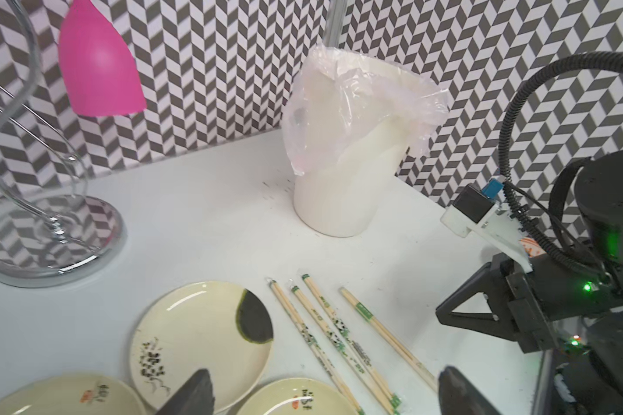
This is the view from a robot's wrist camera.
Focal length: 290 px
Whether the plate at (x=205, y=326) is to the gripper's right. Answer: nope
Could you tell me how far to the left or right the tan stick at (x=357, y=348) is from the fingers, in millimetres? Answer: That's 59 mm to the right.
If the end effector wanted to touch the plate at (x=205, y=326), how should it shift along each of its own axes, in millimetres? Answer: You'd move 131 mm to the left, 196 mm down and 200 mm forward.
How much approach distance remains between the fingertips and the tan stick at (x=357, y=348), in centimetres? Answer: 20 cm from the fingertips.
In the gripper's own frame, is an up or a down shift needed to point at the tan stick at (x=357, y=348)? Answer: Go down.
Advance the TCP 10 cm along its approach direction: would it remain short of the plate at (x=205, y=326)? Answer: yep
